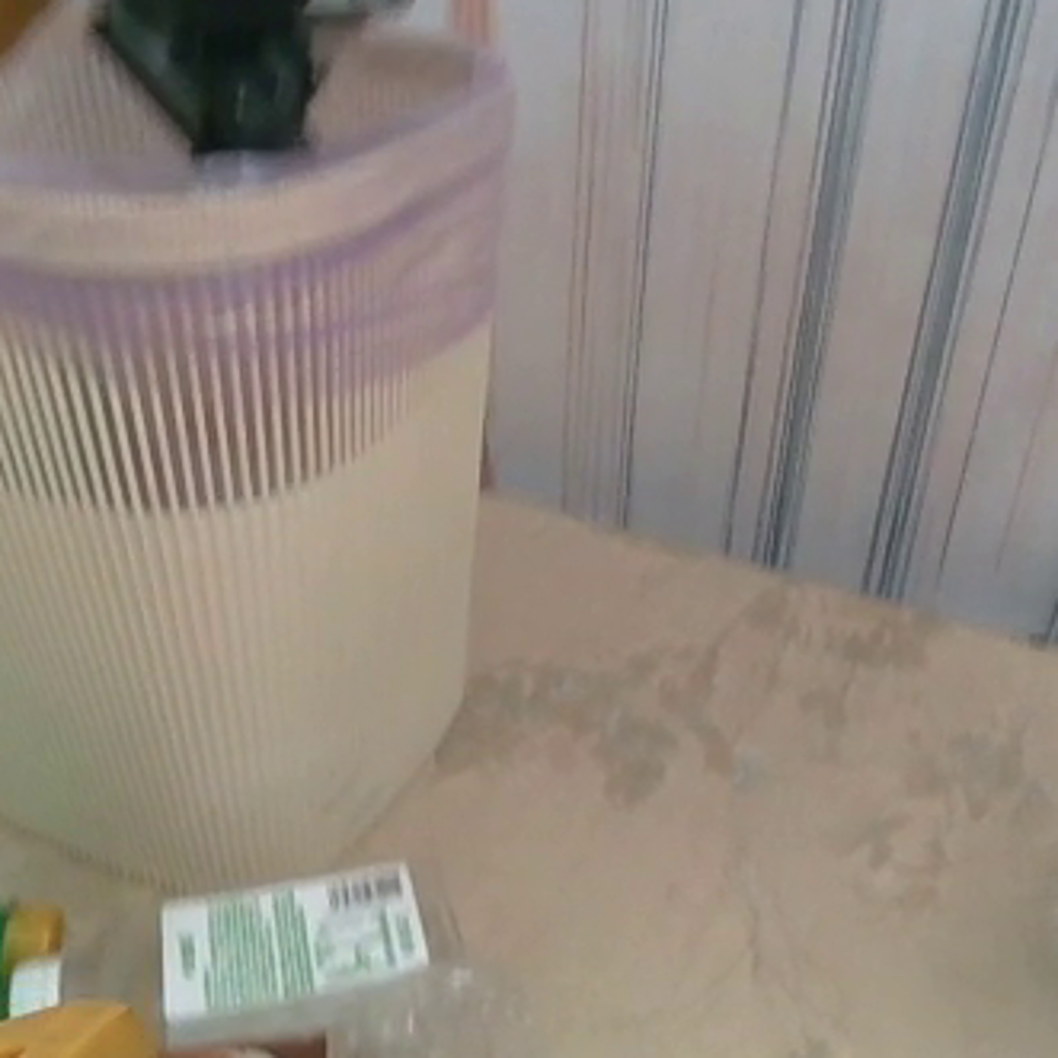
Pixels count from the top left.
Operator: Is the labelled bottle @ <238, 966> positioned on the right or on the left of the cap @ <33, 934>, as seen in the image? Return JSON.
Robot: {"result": "right"}
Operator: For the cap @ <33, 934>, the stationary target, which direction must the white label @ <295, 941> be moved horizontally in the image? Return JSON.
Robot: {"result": "left"}
